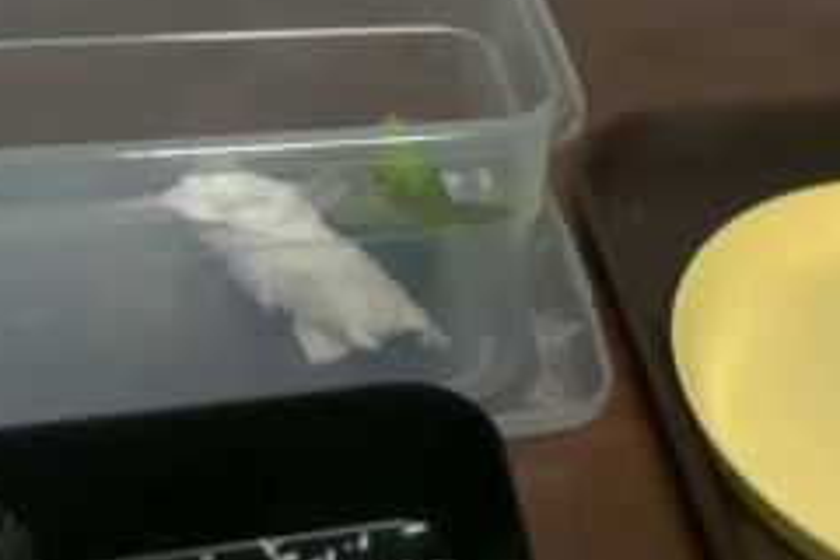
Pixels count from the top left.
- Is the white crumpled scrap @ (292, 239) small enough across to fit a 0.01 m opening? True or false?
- False
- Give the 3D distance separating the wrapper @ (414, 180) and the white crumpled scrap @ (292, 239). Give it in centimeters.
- Looks like 3.4 cm.
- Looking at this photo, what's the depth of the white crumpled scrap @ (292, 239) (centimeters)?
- Roughly 28.3 cm from the viewpoint.
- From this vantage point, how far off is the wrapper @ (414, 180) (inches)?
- About 11.0 in.
